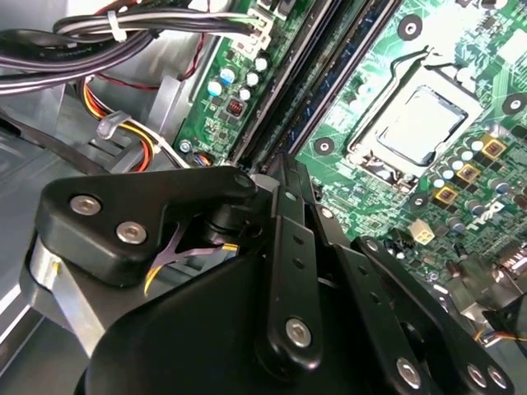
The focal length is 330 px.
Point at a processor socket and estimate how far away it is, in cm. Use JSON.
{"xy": [423, 110], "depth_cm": 17.9}
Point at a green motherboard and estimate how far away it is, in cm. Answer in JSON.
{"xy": [416, 151], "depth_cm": 19.2}
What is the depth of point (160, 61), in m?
0.193
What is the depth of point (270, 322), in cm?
6.3
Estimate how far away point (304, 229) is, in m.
0.104
